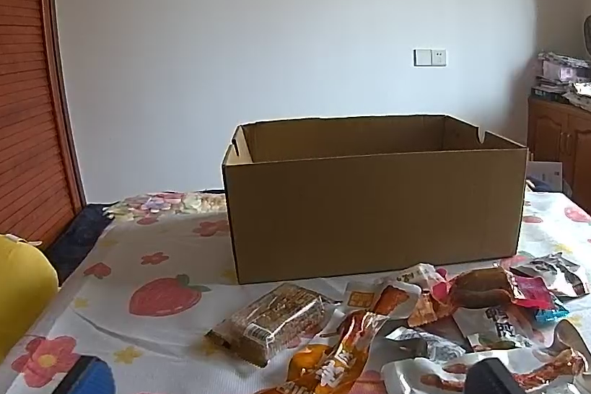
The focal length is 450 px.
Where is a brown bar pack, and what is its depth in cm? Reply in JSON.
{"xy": [273, 324], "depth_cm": 34.0}
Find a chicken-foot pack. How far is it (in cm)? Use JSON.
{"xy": [533, 378], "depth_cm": 25.9}
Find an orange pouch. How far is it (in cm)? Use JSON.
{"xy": [320, 385], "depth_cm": 27.6}
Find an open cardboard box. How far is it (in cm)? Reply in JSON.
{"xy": [374, 205], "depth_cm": 42.3}
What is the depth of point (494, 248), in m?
0.451
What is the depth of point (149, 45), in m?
1.964
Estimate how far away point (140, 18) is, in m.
1.905
